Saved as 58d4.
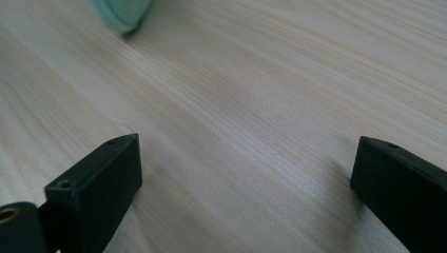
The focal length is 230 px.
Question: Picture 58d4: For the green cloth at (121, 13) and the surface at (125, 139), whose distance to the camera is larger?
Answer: It would be the green cloth at (121, 13).

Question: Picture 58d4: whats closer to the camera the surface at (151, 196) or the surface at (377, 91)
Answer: The surface at (151, 196) is nearer.

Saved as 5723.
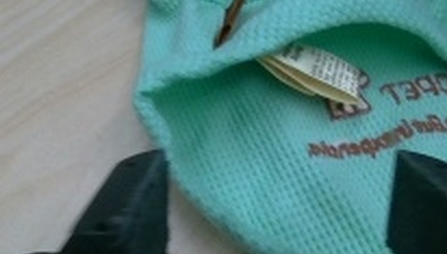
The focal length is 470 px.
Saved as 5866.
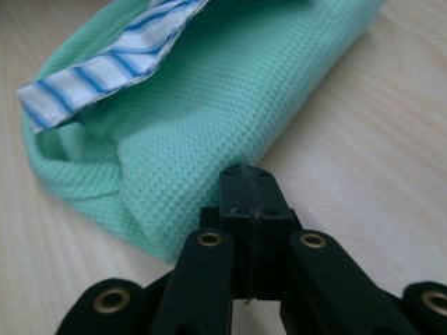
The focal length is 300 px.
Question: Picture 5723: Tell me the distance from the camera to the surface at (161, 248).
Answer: 3.6 inches, roughly.

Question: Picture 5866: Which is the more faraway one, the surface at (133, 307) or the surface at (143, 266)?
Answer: The surface at (143, 266) is more distant.

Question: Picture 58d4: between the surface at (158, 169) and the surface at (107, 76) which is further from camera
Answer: That would be the surface at (107, 76).

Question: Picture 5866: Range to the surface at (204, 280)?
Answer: Its depth is about 2.3 inches.

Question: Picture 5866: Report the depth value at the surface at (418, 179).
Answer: It's about 4.8 inches away.

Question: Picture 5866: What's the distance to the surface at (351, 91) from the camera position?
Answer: Around 5.7 inches.

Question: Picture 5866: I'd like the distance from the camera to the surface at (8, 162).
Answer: Around 6.0 inches.

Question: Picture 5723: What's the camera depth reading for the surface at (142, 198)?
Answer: I'd say 3.2 inches.

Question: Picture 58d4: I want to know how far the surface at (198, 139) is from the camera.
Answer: Somewhere near 4.3 inches.

